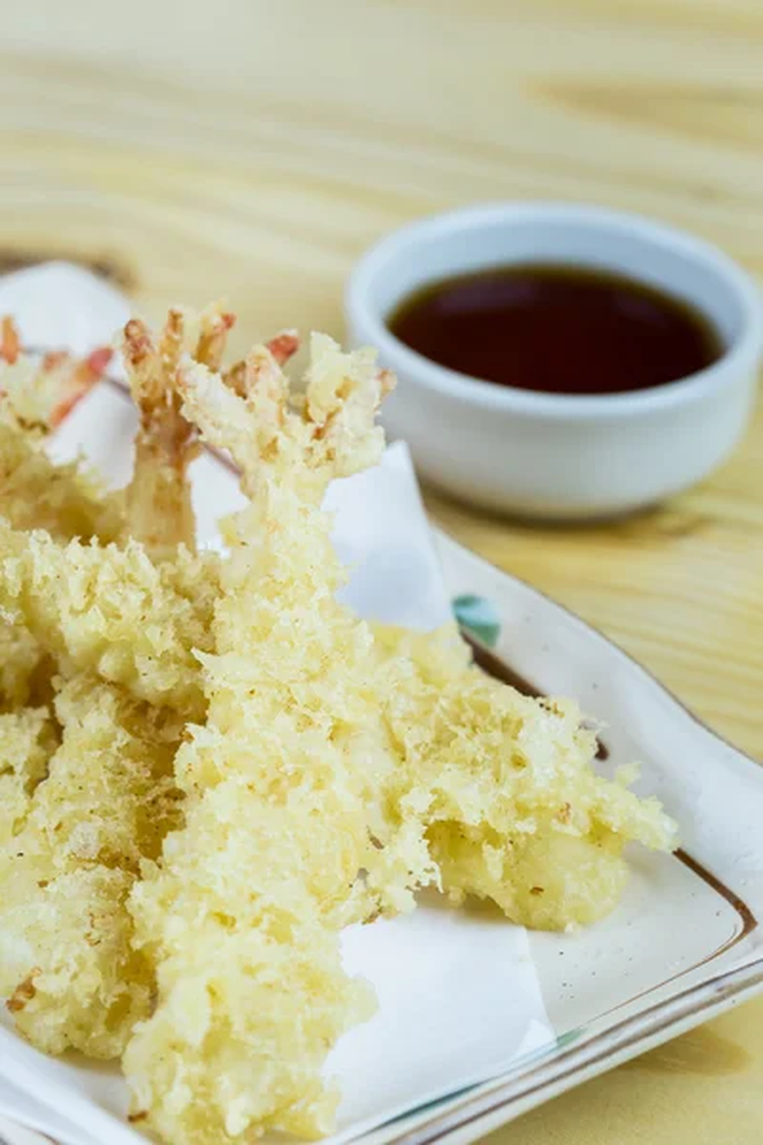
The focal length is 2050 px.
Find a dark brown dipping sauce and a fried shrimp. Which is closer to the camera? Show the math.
Dark brown dipping sauce: at (556, 329), depth ≈ 43.4 cm
Fried shrimp: at (268, 787), depth ≈ 28.5 cm
Depths: 28.5 < 43.4
Closer: fried shrimp
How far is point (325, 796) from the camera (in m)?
0.286
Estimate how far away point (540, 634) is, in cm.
34.4
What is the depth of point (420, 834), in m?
0.294
